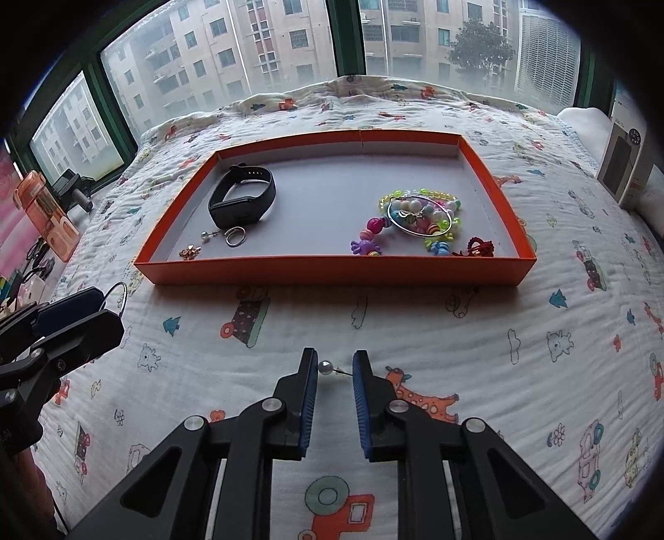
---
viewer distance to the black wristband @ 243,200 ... 19 cm
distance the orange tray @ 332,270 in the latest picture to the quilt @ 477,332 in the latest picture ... 10 cm
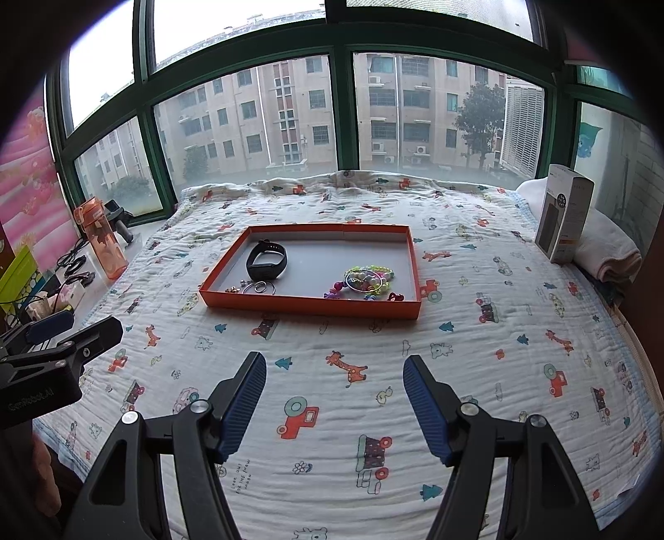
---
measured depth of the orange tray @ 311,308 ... 31 cm
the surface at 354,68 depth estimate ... 45 cm
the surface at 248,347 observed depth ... 29 cm
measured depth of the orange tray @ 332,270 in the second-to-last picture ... 15 cm
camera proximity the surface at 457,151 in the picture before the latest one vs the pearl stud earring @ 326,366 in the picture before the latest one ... the pearl stud earring @ 326,366 in the picture before the latest one
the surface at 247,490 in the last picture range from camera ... 16 cm
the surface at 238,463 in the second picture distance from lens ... 18 cm
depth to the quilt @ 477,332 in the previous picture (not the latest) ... 13 cm
